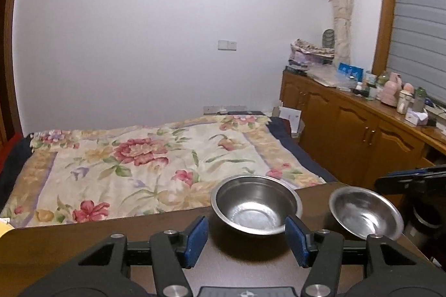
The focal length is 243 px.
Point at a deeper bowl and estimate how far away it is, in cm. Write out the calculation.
Pixel: (256, 209)
Opposite edges: (211, 201), (302, 209)
Apparent size = √((302 − 211)² + (209 − 201)²) = 91 px
True size ≈ 12.9 cm
Depth = focal length × true size / apparent size = 243 × 12.9 / 91 = 34.4 cm
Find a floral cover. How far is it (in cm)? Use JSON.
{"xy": [149, 160], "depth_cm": 96.0}
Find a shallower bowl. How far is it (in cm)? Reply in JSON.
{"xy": [367, 214], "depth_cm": 39.1}
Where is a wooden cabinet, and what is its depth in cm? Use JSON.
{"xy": [360, 131], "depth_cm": 144.5}
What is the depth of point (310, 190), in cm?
45.1
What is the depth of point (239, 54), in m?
1.96
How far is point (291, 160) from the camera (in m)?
1.11
